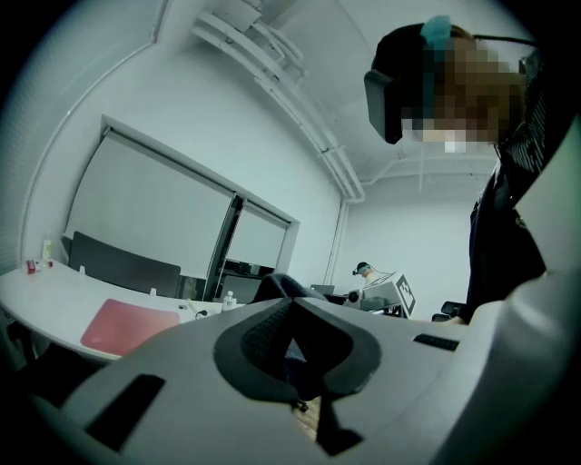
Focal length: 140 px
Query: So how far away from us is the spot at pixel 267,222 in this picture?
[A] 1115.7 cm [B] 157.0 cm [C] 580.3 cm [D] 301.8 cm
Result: B
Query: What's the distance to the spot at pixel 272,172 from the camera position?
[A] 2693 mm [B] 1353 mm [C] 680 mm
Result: B
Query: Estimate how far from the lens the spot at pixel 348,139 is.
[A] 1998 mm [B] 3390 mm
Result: A
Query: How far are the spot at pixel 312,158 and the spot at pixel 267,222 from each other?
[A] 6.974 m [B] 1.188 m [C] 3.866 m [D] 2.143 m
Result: B
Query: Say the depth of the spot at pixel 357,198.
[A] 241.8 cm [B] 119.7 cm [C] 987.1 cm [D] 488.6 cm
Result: A
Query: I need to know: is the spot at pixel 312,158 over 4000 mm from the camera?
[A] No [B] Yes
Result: A
